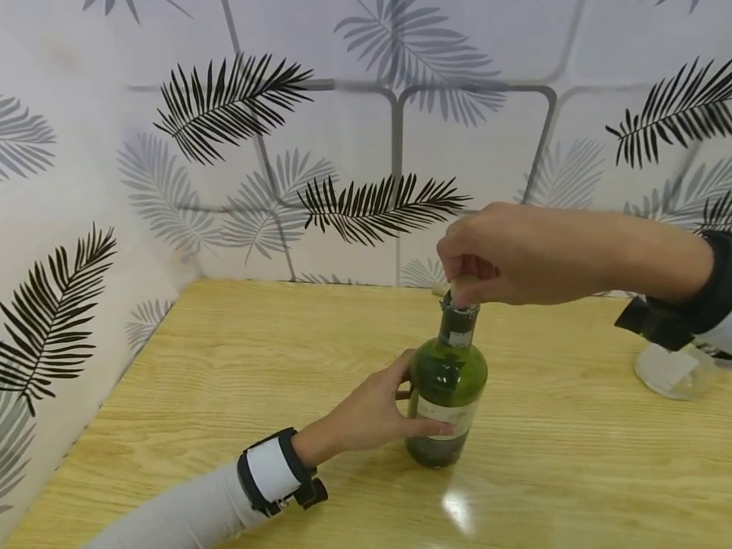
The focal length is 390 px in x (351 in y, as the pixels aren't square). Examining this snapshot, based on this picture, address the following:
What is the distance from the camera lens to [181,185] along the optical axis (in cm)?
62.5

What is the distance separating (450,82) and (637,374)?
1.726 feet

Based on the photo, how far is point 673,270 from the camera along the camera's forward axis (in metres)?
0.18

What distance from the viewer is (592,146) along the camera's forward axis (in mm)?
499

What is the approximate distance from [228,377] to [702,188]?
2.447 ft

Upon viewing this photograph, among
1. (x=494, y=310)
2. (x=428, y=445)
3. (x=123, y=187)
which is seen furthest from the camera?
(x=494, y=310)

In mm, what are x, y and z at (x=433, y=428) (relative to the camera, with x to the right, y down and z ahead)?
(67, 167, 383)

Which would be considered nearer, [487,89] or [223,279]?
[487,89]

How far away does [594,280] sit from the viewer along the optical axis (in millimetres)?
206

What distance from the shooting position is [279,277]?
0.77 metres

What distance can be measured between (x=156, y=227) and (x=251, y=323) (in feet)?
0.77

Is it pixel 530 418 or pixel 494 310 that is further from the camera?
pixel 494 310

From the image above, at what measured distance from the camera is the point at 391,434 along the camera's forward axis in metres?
0.38

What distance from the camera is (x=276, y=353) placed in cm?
63.9

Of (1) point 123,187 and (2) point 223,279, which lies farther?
(2) point 223,279

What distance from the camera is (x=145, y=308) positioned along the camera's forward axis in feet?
2.21

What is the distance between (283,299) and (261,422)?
0.857ft

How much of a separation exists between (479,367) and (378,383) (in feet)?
0.34

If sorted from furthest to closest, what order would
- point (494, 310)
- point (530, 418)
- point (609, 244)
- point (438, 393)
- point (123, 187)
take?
point (494, 310)
point (123, 187)
point (530, 418)
point (438, 393)
point (609, 244)

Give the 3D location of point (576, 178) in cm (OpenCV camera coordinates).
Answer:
(29.2, -14.8, 53.7)

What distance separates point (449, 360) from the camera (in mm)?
361

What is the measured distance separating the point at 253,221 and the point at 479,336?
1.429ft

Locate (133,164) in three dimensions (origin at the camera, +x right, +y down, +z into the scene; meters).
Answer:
(-0.340, -0.178, 0.591)
